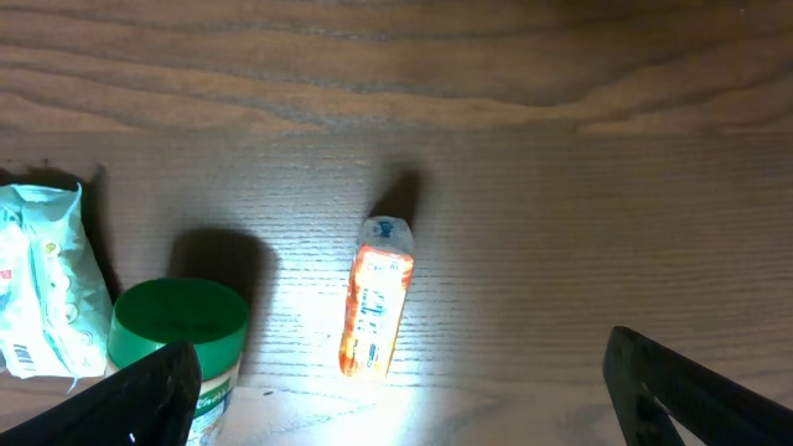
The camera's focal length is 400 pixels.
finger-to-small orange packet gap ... 9.2 centimeters
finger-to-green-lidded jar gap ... 16.3 centimeters
